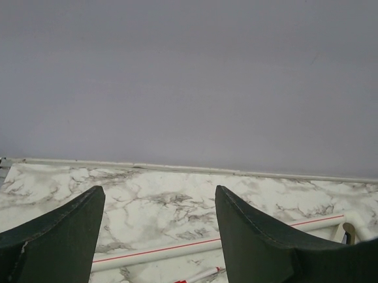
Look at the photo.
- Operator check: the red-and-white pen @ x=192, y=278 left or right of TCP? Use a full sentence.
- In the photo, the red-and-white pen @ x=192, y=278 is found to the right of the gripper.
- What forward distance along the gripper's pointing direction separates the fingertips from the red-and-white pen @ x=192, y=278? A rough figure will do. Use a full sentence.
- To be level with the red-and-white pen @ x=192, y=278, the gripper must still advance 6 centimetres.
